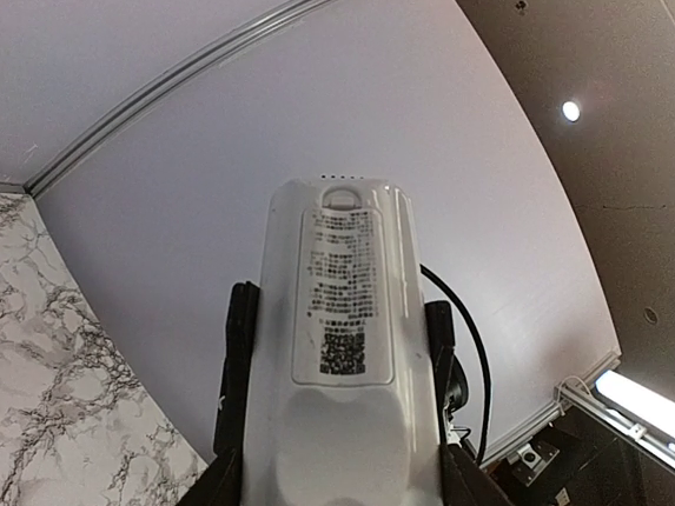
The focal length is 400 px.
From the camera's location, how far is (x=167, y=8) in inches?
18.63

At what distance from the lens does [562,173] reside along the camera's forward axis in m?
2.193

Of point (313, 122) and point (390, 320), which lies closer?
point (390, 320)

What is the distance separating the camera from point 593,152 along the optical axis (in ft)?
6.048

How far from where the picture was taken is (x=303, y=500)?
0.240ft

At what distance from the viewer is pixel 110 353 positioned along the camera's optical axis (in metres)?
0.618

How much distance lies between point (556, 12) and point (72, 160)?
2074 millimetres

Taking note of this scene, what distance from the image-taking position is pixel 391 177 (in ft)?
2.378

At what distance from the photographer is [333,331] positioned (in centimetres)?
9.7

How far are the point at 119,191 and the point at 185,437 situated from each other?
510 millimetres

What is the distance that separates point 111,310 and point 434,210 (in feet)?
2.153

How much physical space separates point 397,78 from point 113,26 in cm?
51.0

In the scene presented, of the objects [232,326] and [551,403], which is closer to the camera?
[232,326]

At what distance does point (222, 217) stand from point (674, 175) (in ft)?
6.320

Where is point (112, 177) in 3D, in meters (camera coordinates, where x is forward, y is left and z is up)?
(0.672, 0.431, 0.147)

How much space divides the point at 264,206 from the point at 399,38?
16.79 inches

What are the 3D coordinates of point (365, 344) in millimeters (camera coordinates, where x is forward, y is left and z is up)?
(95, -7, -22)

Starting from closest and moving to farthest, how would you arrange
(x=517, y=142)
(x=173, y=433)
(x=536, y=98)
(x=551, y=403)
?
1. (x=173, y=433)
2. (x=517, y=142)
3. (x=551, y=403)
4. (x=536, y=98)

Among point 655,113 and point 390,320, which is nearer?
point 390,320

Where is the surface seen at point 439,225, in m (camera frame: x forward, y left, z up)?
(0.741, -0.195, 0.053)

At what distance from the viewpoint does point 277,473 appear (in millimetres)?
77

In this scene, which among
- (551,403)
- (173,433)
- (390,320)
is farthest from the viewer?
(551,403)

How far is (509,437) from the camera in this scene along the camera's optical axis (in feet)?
2.600
